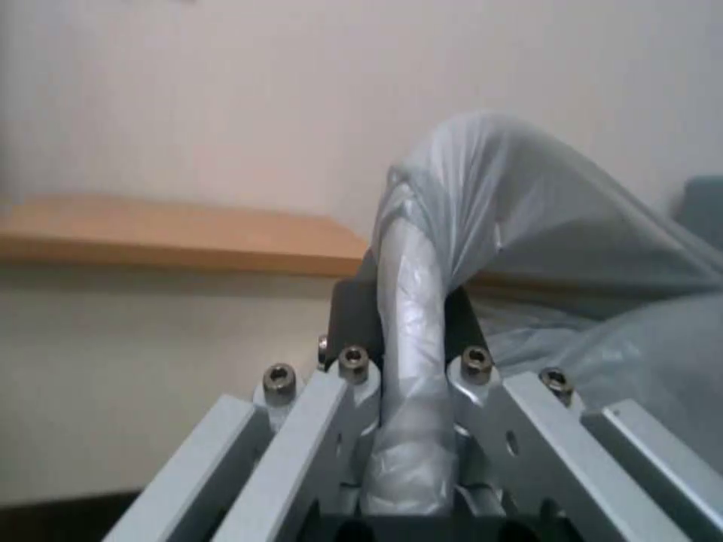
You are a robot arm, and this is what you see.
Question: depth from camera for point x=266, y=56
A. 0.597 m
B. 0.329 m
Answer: A. 0.597 m

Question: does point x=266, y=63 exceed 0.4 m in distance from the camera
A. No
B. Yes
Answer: B. Yes

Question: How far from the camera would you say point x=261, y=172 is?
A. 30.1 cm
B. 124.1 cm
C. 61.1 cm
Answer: C. 61.1 cm

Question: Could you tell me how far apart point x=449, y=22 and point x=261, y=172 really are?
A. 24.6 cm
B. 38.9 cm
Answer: B. 38.9 cm

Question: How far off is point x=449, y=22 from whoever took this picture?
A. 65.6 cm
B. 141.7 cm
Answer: A. 65.6 cm

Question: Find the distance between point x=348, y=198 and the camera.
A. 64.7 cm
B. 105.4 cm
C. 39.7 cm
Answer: A. 64.7 cm

